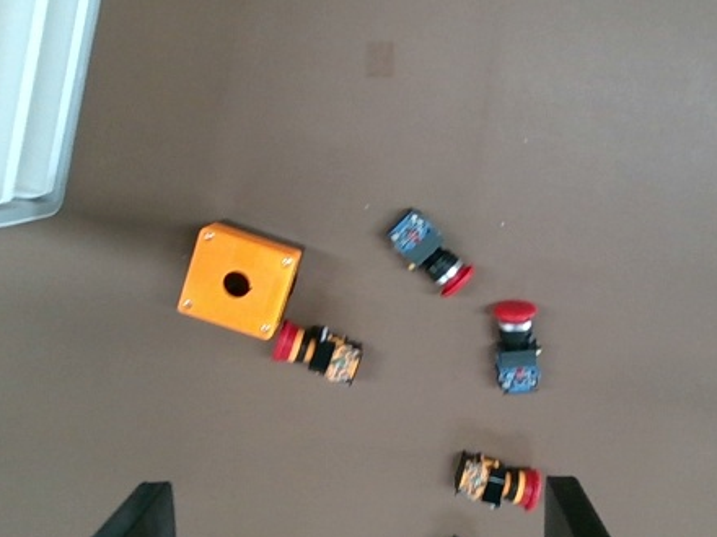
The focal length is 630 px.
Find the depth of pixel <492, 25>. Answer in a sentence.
Relative to the camera, pixel <492, 25> sits at a depth of 51.5 cm.
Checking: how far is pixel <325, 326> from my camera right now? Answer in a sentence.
From the viewpoint of this photo, pixel <325, 326> is 57.2 cm away.
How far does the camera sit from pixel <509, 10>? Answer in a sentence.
Measured from the camera, pixel <509, 10> is 51.2 cm away.
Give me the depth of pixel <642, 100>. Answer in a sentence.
From the look of it, pixel <642, 100> is 52.2 cm from the camera.
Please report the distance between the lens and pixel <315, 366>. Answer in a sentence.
The distance between the lens and pixel <315, 366> is 55.2 cm.
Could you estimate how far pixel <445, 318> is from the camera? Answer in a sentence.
From where the picture was taken, pixel <445, 318> is about 56.7 cm away.
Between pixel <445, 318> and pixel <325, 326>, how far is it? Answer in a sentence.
Pixel <445, 318> lies at a distance from pixel <325, 326> of about 10.8 cm.
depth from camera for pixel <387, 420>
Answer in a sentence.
Pixel <387, 420> sits 58.9 cm from the camera.
